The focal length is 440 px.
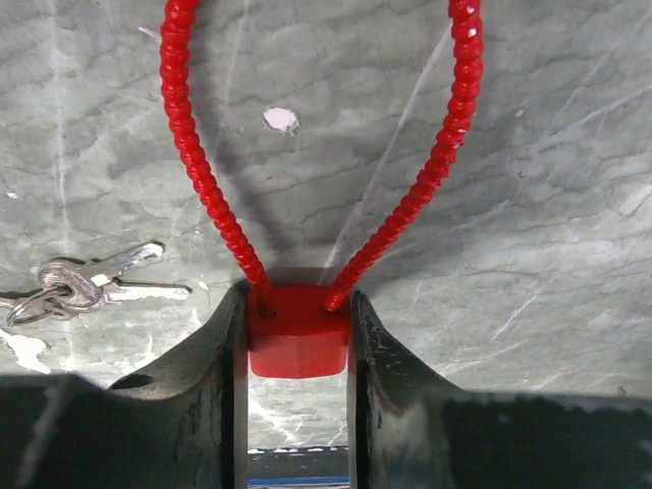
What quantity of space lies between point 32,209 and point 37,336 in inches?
2.88

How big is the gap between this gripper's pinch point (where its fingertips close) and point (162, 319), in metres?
0.056

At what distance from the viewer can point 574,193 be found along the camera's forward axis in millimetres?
120

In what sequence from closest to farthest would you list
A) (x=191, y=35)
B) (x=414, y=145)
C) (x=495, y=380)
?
1. (x=191, y=35)
2. (x=414, y=145)
3. (x=495, y=380)

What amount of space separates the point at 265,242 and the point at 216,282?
1.03 inches

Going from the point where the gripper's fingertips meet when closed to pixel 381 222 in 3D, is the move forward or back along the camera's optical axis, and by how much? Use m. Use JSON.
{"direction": "back", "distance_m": 0.022}

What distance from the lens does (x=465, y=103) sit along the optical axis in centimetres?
9.4

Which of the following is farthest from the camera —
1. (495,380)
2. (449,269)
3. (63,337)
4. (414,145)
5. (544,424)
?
(495,380)

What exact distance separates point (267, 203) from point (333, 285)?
0.033m

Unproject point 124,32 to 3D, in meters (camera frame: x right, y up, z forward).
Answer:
(-0.040, 0.042, 0.087)

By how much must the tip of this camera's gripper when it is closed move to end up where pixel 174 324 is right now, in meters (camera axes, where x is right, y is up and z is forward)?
(-0.050, -0.012, 0.015)

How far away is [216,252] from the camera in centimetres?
13.5

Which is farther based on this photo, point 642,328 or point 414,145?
point 642,328

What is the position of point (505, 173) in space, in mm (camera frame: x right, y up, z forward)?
(47, 18, 115)

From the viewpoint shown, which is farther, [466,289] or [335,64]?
[466,289]

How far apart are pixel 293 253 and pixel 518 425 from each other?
10.7 cm

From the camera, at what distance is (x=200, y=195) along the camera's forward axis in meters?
0.107

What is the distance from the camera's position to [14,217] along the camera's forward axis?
0.122 meters

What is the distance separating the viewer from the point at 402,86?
9.6 centimetres

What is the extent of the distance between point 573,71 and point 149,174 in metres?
0.102

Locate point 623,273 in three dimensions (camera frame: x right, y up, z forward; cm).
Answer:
(10.0, -1.0, 14.6)

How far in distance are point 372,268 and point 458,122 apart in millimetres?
59

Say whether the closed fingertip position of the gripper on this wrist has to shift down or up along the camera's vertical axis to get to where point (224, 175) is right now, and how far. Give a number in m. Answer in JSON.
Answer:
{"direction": "up", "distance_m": 0.036}

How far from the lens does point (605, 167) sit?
0.373 feet

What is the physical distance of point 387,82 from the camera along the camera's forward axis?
96 mm

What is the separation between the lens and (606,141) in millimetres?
108

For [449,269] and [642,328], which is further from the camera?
[642,328]
